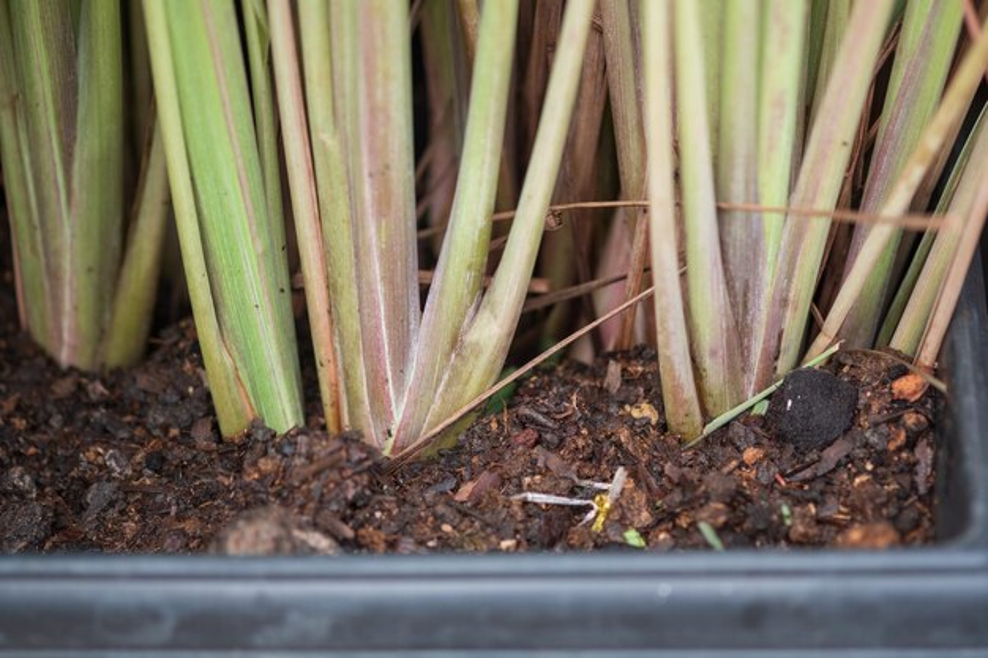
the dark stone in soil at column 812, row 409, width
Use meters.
roughly 0.019 metres
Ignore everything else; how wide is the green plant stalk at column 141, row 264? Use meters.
roughly 0.009 metres
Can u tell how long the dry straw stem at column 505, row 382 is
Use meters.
roughly 0.068 metres
